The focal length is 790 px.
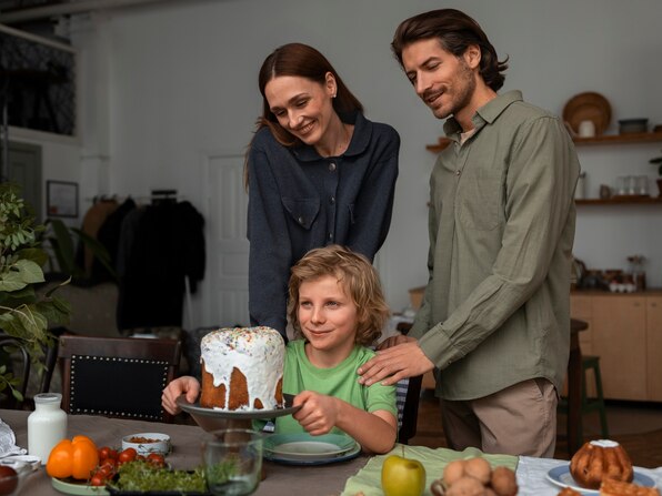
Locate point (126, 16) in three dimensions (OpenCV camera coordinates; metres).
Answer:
(-2.00, -2.27, 7.69)

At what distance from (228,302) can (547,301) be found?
5.73 metres

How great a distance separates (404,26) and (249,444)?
3.46 ft

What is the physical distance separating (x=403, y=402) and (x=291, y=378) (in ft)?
1.03

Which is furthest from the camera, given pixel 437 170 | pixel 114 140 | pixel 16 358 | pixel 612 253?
pixel 114 140

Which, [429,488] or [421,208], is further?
[421,208]

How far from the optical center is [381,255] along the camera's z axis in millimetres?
6544

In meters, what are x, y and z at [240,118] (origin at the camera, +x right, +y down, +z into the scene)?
(-0.83, -1.18, 7.18)

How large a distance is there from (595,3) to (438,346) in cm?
499

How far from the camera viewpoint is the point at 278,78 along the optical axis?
1861mm

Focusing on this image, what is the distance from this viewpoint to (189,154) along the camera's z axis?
7399 millimetres

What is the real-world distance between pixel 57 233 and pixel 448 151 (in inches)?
192

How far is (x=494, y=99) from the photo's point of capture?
1781mm

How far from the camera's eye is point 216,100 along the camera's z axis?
7270mm

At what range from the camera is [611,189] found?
19.1ft

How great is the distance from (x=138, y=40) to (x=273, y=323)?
6.38 m

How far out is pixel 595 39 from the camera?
5892 mm

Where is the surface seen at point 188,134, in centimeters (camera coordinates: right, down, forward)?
(-134, -106, 740)

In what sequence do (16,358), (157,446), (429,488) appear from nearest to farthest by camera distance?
(429,488)
(157,446)
(16,358)

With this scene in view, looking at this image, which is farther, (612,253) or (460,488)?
(612,253)

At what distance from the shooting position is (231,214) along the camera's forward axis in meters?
7.26

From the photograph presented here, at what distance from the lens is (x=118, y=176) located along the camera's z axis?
25.3 ft

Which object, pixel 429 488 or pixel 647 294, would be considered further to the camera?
pixel 647 294
